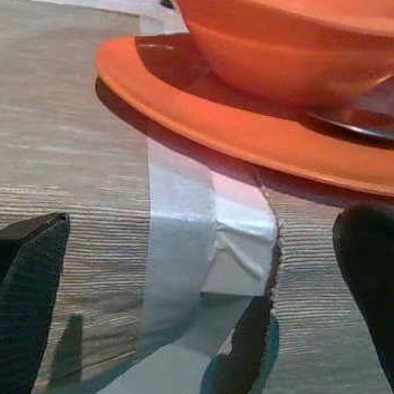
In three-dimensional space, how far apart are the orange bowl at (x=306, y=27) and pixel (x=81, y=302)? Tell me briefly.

The orange bowl at (x=306, y=27) and pixel (x=81, y=302) are 14.2 cm apart.

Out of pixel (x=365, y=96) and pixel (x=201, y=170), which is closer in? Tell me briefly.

Weighing pixel (x=365, y=96) against pixel (x=201, y=170) for camera distance, the nearer is pixel (x=201, y=170).

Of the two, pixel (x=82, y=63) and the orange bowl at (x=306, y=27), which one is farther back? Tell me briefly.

Depth comparison of pixel (x=82, y=63) and the orange bowl at (x=306, y=27): the farther is pixel (x=82, y=63).

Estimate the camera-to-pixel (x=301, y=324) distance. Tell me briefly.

The camera sees pixel (x=301, y=324) at a depth of 18.2 cm.

